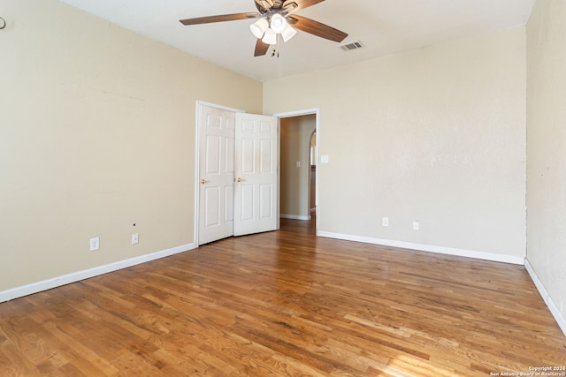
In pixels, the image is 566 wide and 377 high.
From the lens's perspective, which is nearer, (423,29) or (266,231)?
(423,29)

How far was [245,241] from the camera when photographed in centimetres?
430

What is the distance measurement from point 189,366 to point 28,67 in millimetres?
2815

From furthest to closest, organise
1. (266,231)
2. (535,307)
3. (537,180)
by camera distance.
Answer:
(266,231), (537,180), (535,307)

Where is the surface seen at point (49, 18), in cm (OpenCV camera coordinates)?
(-215, -156, 253)

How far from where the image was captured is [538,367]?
1.48 metres

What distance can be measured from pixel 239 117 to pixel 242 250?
2.17 m

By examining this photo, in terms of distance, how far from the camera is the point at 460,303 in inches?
88.1

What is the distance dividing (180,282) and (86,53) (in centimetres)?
249

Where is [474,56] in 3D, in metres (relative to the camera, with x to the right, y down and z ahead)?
(2.33, -1.61, 3.37)

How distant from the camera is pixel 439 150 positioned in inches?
142

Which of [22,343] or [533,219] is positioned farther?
[533,219]

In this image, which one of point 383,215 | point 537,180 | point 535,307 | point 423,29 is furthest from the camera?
point 383,215

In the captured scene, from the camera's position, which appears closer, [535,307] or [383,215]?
[535,307]

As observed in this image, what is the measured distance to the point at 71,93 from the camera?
8.80ft

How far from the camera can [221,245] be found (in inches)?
162

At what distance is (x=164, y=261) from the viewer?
335 cm

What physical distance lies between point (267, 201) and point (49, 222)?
3.06m

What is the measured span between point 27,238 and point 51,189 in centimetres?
47

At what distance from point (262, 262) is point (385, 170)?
2196mm

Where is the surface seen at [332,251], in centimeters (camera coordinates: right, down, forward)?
(66, 85, 373)

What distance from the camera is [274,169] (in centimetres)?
504

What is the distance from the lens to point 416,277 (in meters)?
2.79
